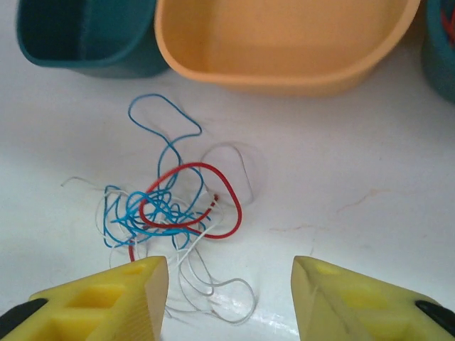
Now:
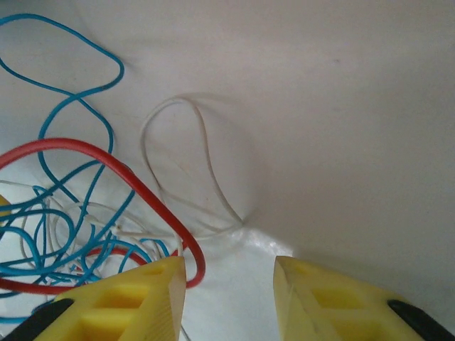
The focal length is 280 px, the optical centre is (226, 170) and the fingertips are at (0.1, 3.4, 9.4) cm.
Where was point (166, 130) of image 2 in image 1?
[215, 158]
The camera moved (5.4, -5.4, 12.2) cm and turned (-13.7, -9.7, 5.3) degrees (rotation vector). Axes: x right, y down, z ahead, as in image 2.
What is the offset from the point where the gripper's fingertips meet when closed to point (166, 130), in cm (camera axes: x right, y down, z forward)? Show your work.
Same point in image 1: (215, 158)
Lens distortion: small
Without the rotation = (215, 158) rotated by (13.7, 9.7, -5.3) degrees = (259, 87)
Parallax in x = 259 − 166 = 93 px
Pixels from centre = 259 − 226 = 33 px
Depth = (focal length × move right − pixels from centre × move ahead) / parallax = (280 × 5.4 − 33 × 12.2) / 93 = (1512 − 402.6) / 93 = 1109.4 / 93 = 11.9 cm
Right of the camera = (x − centre x) × depth / focal length = (166 − 226) × 11.9 / 280 = -2.5 cm
Down from the camera = (y − centre y) × depth / focal length = (130 − 170) × 11.9 / 280 = -1.7 cm
Offset = (right, down, depth) − fingertips = (-2.5, -1.7, 11.9) − (0.1, 3.4, 9.4) = (-2.6, -5.1, 2.5) cm
Would the fingertips close on that exact spot? no
